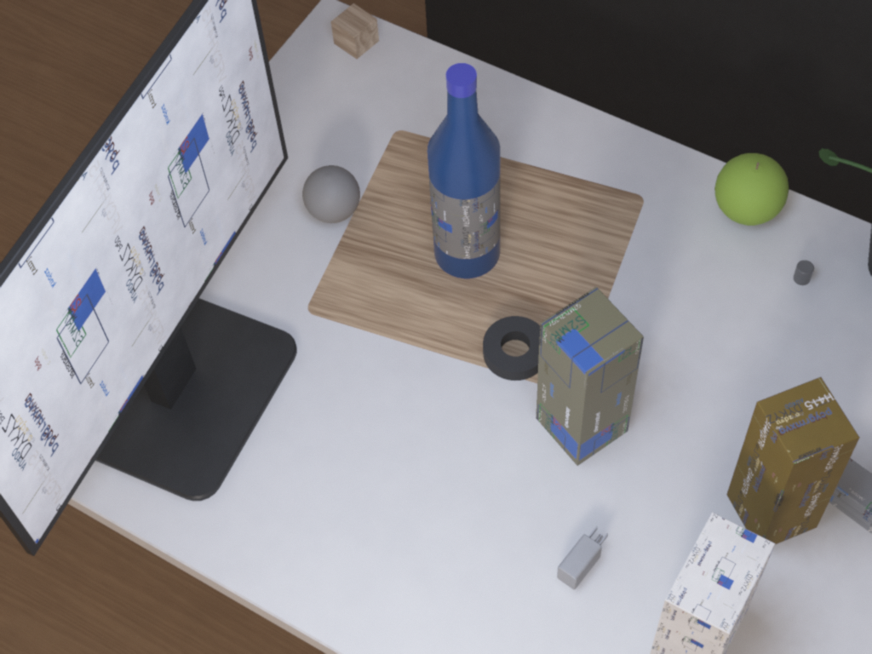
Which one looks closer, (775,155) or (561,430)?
(561,430)

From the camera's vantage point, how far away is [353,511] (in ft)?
4.793

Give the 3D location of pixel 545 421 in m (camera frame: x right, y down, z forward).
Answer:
(0.115, 0.100, 1.488)

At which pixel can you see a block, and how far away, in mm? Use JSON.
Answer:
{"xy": [355, 31], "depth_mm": 1755}

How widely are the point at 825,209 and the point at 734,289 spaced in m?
0.159

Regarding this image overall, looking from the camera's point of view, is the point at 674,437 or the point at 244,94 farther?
the point at 674,437

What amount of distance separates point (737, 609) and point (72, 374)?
2.036ft

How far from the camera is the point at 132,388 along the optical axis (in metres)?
1.391

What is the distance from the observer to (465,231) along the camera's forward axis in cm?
152.6

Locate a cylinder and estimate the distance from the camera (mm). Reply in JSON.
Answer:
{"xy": [803, 272], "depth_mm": 1563}

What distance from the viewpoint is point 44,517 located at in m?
1.312

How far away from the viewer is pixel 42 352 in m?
1.204

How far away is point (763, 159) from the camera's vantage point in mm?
1586

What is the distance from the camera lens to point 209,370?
154.4 centimetres

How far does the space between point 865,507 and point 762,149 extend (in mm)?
751

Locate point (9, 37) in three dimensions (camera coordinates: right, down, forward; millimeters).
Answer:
(-809, -550, 2686)

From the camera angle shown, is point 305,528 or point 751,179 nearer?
point 305,528

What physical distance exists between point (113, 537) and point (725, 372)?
104.2cm

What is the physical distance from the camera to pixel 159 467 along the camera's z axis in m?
1.484
